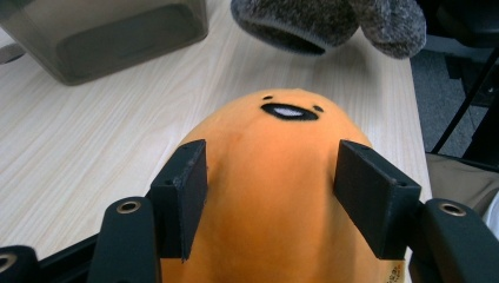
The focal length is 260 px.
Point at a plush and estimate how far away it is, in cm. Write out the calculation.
Pixel: (305, 26)
Opposite edges: (243, 29), (425, 29)
Apparent size = 425 - 243 = 182 px
True size: about 15.3 cm
Distance = focal length * true size / apparent size = 260 * 15.3 / 182 = 21.9 cm
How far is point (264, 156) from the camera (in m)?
0.09
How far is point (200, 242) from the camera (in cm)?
8.6
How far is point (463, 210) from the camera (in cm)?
6.3
